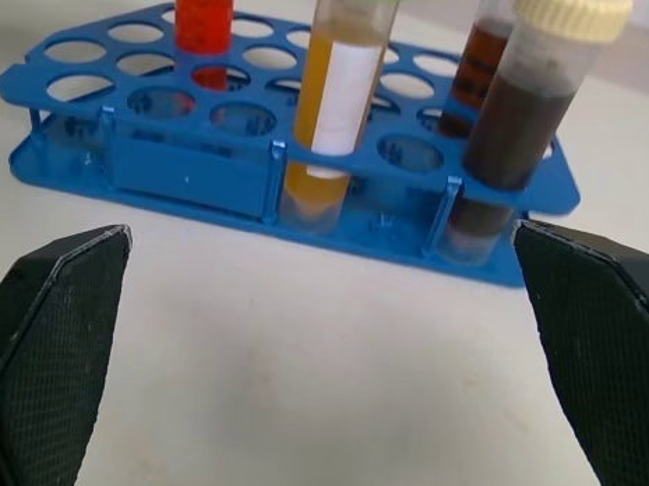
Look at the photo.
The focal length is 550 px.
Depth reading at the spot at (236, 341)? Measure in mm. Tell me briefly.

About 202 mm from the camera.

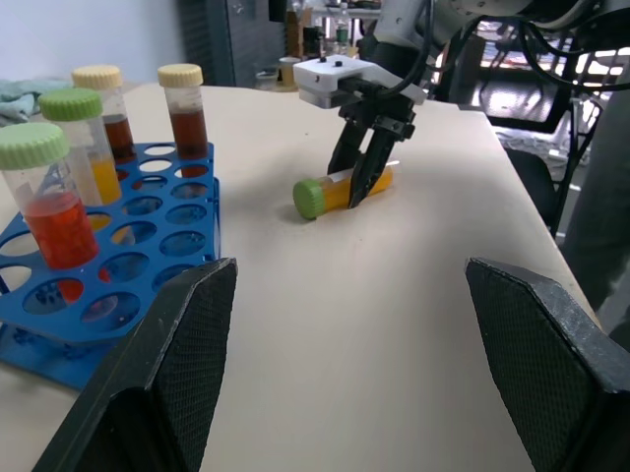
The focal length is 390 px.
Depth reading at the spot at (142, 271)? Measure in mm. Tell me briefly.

About 227 mm from the camera.

